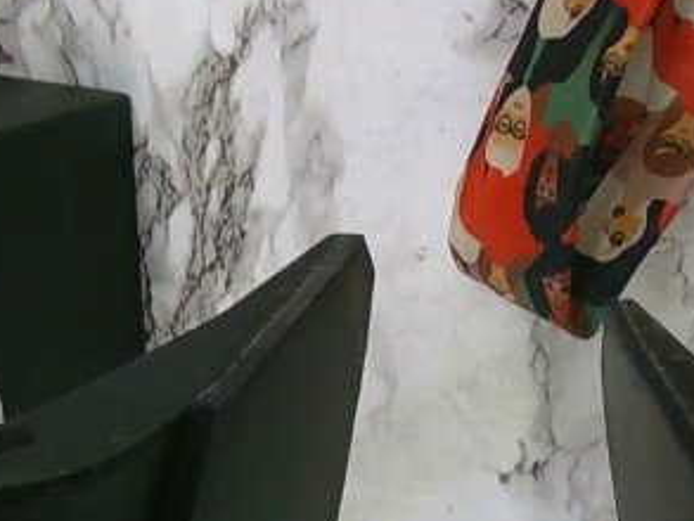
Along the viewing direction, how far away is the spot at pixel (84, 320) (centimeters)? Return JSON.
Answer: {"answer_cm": 26.1}
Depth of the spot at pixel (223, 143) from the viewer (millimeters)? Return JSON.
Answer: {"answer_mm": 252}
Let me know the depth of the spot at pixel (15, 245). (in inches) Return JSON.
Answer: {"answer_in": 9.2}
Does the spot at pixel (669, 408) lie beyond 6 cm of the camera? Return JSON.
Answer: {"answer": true}
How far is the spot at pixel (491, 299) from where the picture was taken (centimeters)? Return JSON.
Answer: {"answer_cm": 23.3}
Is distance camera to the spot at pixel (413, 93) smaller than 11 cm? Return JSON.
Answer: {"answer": false}
